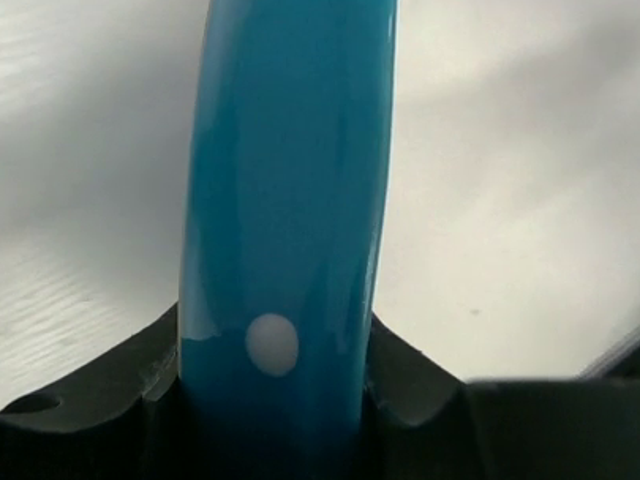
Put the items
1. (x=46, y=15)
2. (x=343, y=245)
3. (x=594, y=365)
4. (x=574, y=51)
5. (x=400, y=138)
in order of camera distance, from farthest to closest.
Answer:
(x=594, y=365)
(x=574, y=51)
(x=400, y=138)
(x=46, y=15)
(x=343, y=245)

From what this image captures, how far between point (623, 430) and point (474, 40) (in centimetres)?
34.2

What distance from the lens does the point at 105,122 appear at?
251 millimetres

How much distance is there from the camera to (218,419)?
0.085 m

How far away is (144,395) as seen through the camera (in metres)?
0.076

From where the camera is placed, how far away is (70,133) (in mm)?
245

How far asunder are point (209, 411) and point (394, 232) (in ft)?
0.853

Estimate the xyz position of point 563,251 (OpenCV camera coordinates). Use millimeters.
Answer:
(161, 8, 413)

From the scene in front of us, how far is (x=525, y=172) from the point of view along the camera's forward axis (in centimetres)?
38.2

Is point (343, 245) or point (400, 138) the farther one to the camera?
point (400, 138)

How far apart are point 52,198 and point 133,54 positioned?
0.223ft

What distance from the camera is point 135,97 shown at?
25.6 cm

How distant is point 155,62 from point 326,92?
0.658 ft

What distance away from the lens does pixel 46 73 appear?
0.776 ft

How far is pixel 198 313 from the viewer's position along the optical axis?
0.084m

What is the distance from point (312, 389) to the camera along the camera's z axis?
80 mm

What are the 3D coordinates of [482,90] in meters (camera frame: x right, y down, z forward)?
(0.093, -0.086, 0.353)

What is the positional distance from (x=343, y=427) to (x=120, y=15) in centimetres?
22.0

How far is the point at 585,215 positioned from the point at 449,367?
143 mm

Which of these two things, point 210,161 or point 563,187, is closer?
point 210,161

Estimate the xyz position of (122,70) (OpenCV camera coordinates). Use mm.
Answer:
(-82, -70, 251)

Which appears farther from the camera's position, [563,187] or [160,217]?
[563,187]

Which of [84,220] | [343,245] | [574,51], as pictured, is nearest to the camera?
[343,245]
